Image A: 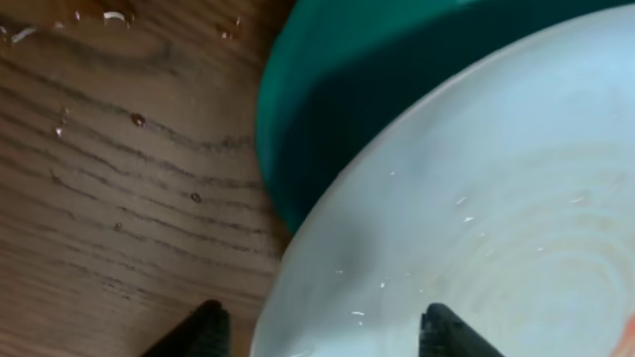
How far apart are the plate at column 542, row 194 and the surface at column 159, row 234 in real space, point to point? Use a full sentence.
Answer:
In the real scene, the plate at column 542, row 194 and the surface at column 159, row 234 are separated by 11.4cm, point to point.
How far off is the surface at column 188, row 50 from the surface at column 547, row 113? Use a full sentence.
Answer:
The 3D distance between the surface at column 547, row 113 and the surface at column 188, row 50 comes to 9.4cm.
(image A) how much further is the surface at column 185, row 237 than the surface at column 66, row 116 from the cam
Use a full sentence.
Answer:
Subtracting the depth of the surface at column 66, row 116 from that of the surface at column 185, row 237 gives 2.0cm.
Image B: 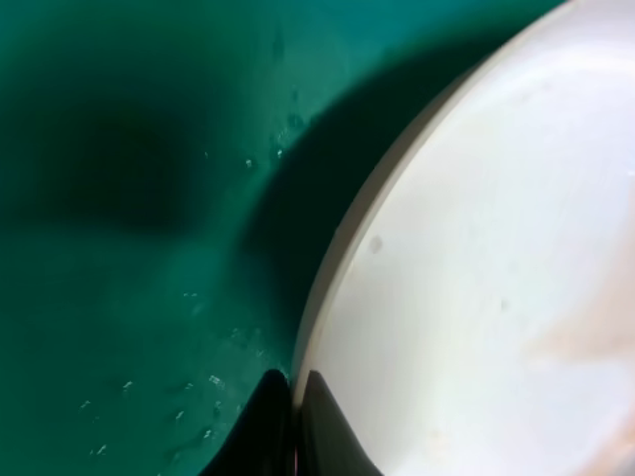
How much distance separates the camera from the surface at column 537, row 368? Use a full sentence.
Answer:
The camera sees the surface at column 537, row 368 at a depth of 11.8cm.
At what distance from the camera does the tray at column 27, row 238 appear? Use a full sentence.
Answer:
From where the picture was taken, the tray at column 27, row 238 is about 11.3cm away.
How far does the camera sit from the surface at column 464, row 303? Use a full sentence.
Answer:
Looking through the camera, the surface at column 464, row 303 is about 10.9cm away.
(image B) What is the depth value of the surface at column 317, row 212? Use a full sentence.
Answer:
From the look of it, the surface at column 317, row 212 is 13.0cm from the camera.
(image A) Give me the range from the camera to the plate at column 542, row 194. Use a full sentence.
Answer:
The depth of the plate at column 542, row 194 is 13.1cm.
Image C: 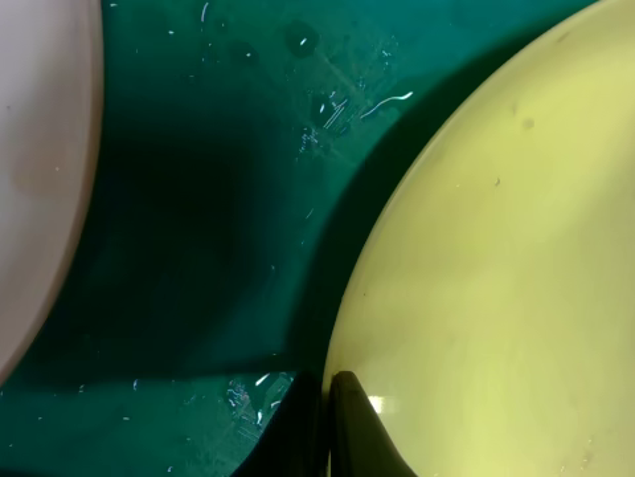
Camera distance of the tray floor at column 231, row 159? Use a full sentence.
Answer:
The tray floor at column 231, row 159 sits 9.3cm from the camera.
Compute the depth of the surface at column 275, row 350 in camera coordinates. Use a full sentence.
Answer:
The surface at column 275, row 350 has a depth from the camera of 10.3cm.
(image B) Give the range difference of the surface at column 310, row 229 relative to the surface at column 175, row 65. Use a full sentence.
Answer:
The distance from the camera to the surface at column 310, row 229 exceeds that to the surface at column 175, row 65 by 2.1cm.
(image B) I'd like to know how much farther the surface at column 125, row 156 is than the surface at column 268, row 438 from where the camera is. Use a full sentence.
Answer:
Behind the surface at column 268, row 438, at a greater camera distance, sits the surface at column 125, row 156, by 4.9cm.
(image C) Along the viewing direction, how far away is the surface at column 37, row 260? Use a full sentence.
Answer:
The estimated depth of the surface at column 37, row 260 from the camera is 8.7cm.
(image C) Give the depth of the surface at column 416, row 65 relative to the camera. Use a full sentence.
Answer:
Along the camera's viewing axis, the surface at column 416, row 65 is 9.4cm out.
